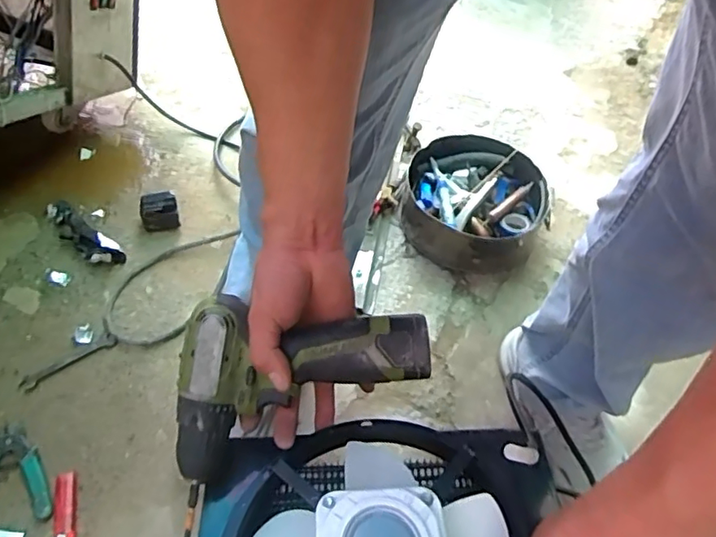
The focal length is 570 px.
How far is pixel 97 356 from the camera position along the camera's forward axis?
77.5 centimetres

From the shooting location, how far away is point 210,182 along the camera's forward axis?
1010 mm

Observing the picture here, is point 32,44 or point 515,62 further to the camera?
point 515,62

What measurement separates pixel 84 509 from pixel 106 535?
0.138 feet

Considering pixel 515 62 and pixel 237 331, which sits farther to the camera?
pixel 515 62

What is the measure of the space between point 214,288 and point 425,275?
1.100 ft

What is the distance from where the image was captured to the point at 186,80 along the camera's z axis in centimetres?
116.7

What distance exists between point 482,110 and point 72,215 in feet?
2.705

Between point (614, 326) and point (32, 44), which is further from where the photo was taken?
point (32, 44)

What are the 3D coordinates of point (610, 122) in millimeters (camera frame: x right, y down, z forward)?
(534, -312, 1219)

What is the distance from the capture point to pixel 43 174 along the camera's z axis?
95.8 centimetres

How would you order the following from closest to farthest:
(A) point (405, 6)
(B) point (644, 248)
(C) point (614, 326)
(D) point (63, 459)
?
(A) point (405, 6)
(B) point (644, 248)
(C) point (614, 326)
(D) point (63, 459)

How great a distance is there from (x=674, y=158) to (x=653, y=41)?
1264 mm

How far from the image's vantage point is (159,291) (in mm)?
854

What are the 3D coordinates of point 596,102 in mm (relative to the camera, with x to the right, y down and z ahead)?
(520, -364, 1252)

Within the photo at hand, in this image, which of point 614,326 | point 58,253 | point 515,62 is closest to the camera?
point 614,326

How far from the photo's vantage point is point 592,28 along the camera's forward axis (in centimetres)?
151.1

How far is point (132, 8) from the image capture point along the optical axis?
38.09 inches

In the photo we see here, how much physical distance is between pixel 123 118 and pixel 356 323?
86.8cm

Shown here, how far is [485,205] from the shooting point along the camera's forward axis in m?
0.965

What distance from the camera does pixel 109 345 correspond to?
78.5cm

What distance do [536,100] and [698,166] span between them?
89.3 centimetres

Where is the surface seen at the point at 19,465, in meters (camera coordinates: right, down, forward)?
(-0.400, 0.232, 0.665)
